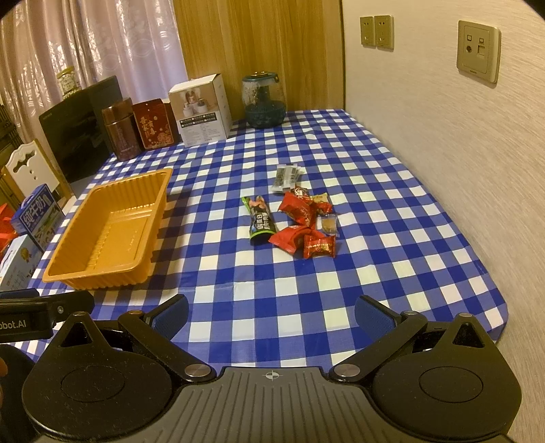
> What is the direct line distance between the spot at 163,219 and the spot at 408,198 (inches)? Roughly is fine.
18 inches.
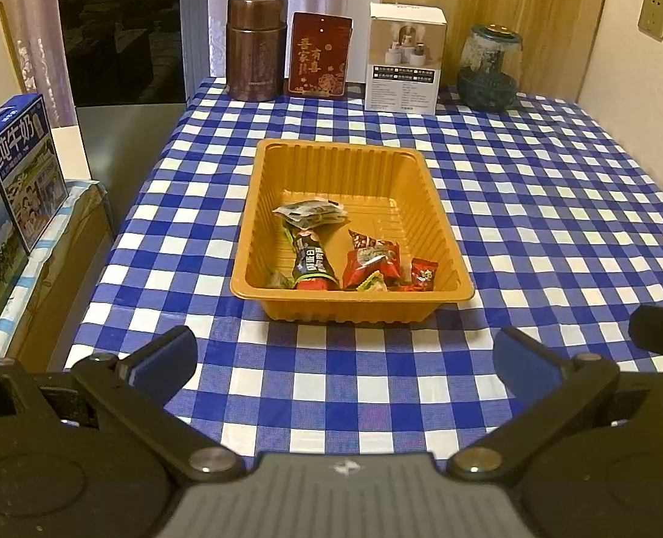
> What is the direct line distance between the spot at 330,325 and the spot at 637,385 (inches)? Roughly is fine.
14 inches.
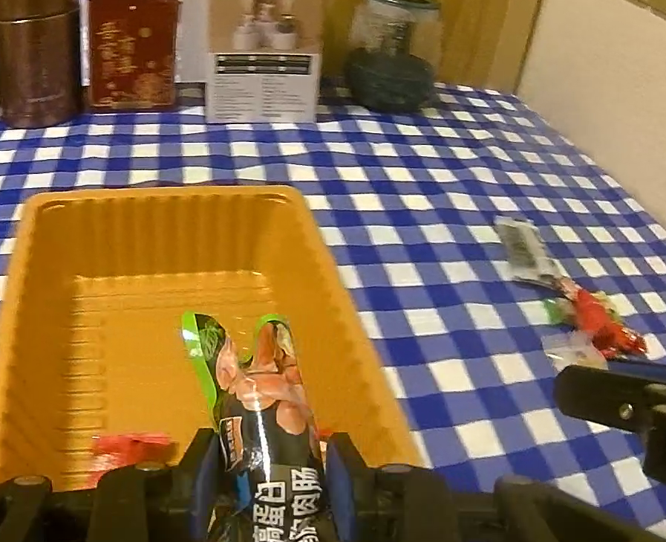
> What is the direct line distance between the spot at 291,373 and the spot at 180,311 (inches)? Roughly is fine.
10 inches.
